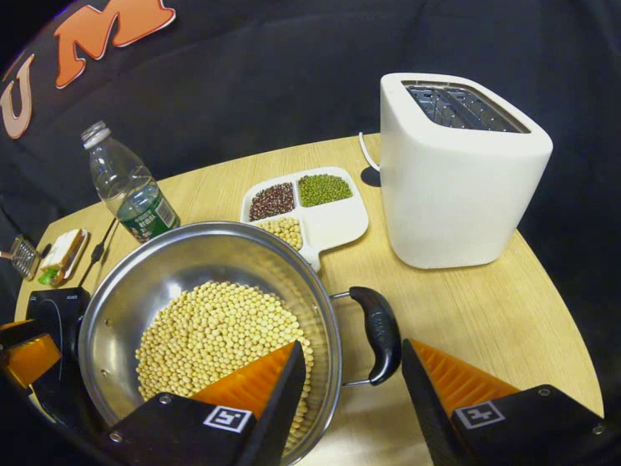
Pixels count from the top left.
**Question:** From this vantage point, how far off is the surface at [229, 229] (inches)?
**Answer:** 10.0 in

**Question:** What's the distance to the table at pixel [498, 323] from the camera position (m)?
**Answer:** 0.191 m

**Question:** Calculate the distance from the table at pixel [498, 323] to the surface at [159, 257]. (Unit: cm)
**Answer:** 36.2 cm

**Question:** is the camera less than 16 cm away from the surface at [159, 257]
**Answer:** No

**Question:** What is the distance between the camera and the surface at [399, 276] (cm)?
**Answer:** 26.0 cm

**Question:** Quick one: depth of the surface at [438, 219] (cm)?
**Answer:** 19.6 cm

